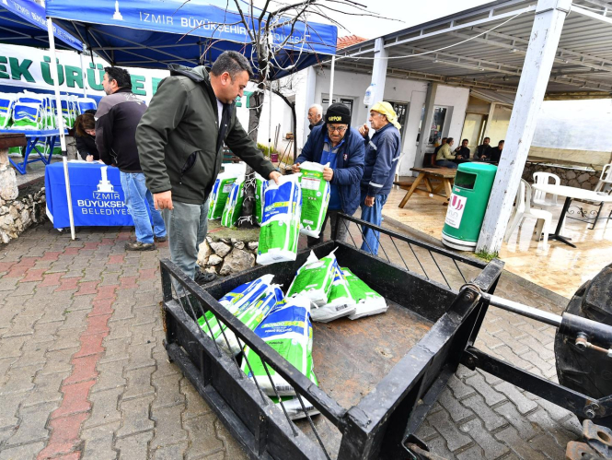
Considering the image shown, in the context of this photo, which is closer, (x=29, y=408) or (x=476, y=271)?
(x=29, y=408)

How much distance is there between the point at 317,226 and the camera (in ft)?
9.23

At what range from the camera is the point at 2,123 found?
5.05 metres

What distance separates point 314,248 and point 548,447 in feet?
6.47

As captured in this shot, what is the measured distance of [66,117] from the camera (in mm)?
6581

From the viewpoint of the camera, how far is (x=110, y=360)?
2230mm

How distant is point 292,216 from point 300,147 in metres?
9.58

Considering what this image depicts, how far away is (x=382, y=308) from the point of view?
2540 mm

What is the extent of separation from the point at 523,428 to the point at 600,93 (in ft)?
49.7

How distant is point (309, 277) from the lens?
243 centimetres

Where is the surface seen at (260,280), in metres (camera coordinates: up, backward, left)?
(-0.35, -2.20, 0.31)

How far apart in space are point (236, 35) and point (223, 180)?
217 cm

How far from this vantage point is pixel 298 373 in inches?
44.6

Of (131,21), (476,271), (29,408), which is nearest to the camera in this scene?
(29,408)

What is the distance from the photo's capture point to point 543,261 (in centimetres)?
474

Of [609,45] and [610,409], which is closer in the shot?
[610,409]

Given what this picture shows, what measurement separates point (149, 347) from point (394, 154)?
9.68ft

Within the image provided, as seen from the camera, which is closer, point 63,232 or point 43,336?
point 43,336

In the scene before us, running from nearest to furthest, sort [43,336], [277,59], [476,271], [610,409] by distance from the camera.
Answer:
[610,409] < [43,336] < [476,271] < [277,59]

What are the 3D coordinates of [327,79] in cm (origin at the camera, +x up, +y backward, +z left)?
(475, -1022, -65)

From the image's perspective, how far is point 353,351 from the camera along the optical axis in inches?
87.2

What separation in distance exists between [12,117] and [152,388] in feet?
19.3

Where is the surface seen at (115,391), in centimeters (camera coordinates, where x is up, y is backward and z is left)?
(-101, -198, 120)
